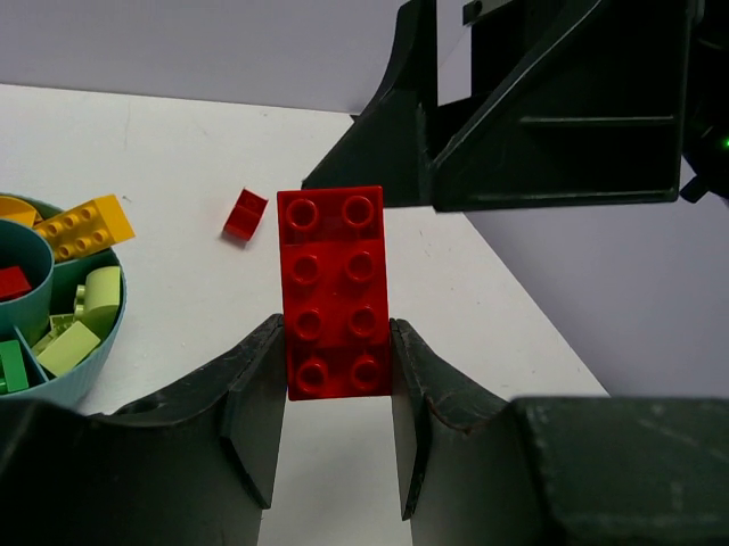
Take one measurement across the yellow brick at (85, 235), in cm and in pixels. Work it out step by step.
Physical size ≈ 3.1 cm
Edges: (74, 208), (93, 252)
Size in the image = √((93 - 74)² + (252 - 208)²) = 48 px
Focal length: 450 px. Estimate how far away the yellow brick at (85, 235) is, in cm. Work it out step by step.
Depth = focal length × physical size / size in the image = 450 × 3.1 / 48 = 29.1 cm
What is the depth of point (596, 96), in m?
0.13
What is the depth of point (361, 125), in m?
0.20
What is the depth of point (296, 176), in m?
0.64
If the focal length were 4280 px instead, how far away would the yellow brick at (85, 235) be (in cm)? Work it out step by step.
Depth = focal length × physical size / size in the image = 4280 × 3.1 / 48 = 276.4 cm
